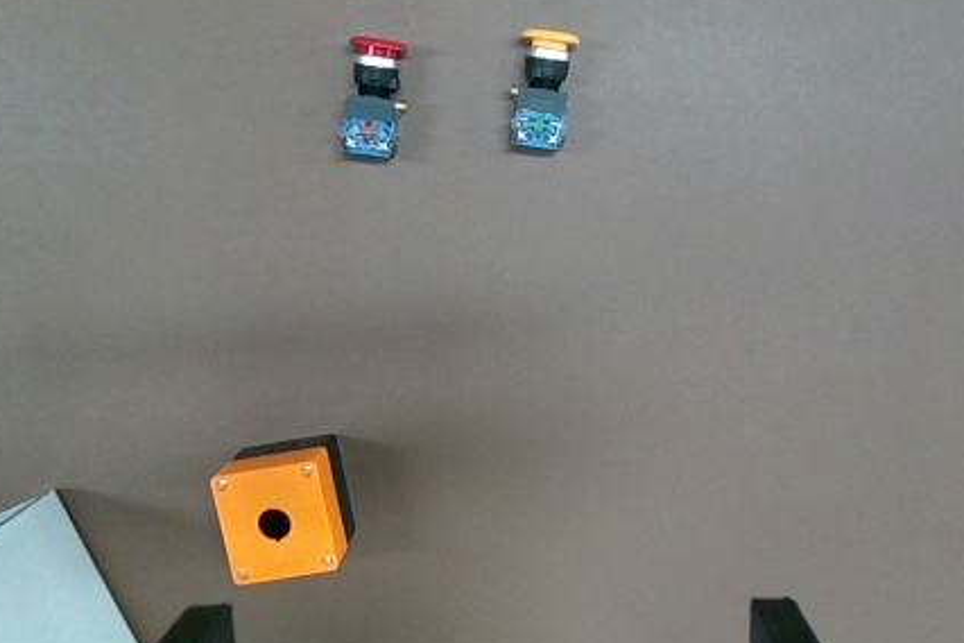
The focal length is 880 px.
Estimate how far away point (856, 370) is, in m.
0.63
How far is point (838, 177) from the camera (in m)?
0.61
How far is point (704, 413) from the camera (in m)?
0.64
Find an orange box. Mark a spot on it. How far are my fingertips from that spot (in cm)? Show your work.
Where the fingertips would meet: pixel (493, 617), depth ~ 16.4 cm
Orange box: pixel (281, 496), depth ~ 57.5 cm
Ahead = object depth - fingertip depth = 57.5 - 16.4 = 41.1 cm
Right of the fingertips ~ -16.6 cm
Down from the fingertips ~ 7.1 cm
Distance = sqrt(ahead**2 + right**2 + down**2) = sqrt(41.1**2 + (-16.6)**2 + 7.1**2) = 44.9 cm
